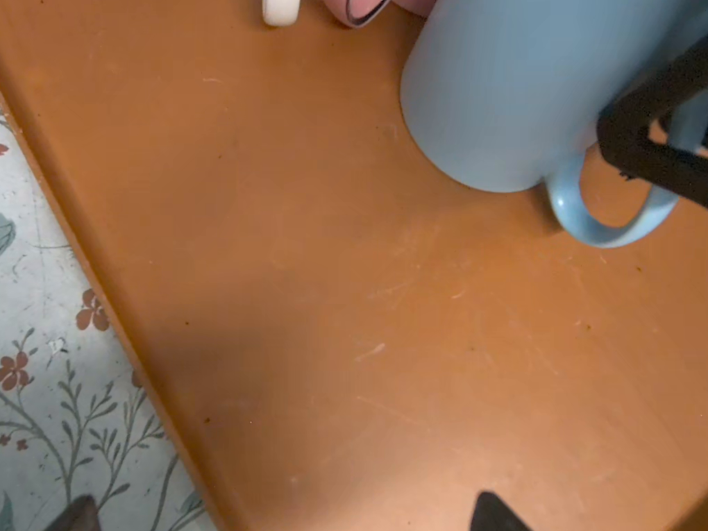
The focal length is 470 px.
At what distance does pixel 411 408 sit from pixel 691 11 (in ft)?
0.46

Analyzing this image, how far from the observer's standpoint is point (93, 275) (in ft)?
0.52

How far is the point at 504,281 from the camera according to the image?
208 millimetres

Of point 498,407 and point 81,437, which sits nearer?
point 81,437

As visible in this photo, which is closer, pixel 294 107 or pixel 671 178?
pixel 671 178

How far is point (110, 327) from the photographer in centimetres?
16.9

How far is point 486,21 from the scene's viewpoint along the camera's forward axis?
0.513ft

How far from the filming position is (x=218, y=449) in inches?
6.55

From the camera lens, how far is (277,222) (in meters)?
0.19

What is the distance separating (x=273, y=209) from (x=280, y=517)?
0.11m

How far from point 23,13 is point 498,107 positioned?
0.662 feet

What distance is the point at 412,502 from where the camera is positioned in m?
0.18

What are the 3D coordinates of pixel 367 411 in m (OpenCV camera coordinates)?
(0.004, 0.052, 0.182)

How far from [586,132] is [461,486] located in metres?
0.13

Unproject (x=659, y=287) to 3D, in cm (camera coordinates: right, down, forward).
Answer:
(12.9, 0.8, 22.4)

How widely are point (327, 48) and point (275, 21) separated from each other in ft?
0.11

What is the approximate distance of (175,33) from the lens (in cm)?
19.8

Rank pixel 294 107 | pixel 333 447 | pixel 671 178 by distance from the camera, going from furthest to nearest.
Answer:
pixel 294 107 → pixel 333 447 → pixel 671 178

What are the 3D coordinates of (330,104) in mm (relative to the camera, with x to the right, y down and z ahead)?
(-12, -67, 208)

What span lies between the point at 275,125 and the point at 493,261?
0.352ft

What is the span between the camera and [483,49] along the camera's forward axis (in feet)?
0.53

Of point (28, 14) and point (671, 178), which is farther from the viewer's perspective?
point (28, 14)

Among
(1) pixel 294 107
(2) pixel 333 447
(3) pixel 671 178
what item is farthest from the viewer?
(1) pixel 294 107
